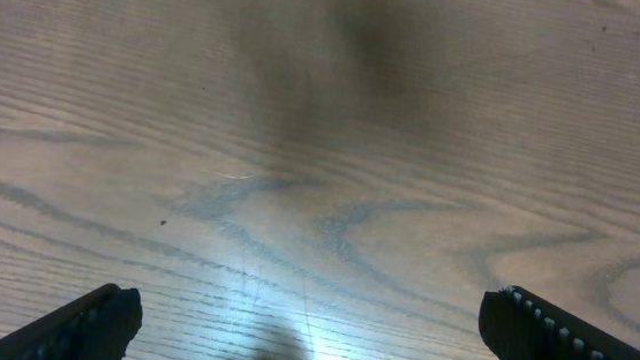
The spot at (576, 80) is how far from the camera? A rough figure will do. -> about 29 cm
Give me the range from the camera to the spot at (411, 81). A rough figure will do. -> about 29 cm
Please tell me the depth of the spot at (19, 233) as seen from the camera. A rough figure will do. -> about 27 cm
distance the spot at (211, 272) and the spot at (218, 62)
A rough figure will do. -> about 16 cm
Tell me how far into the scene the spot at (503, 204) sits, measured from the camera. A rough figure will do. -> about 29 cm
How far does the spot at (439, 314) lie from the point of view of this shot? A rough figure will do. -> about 28 cm
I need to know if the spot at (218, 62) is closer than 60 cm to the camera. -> yep
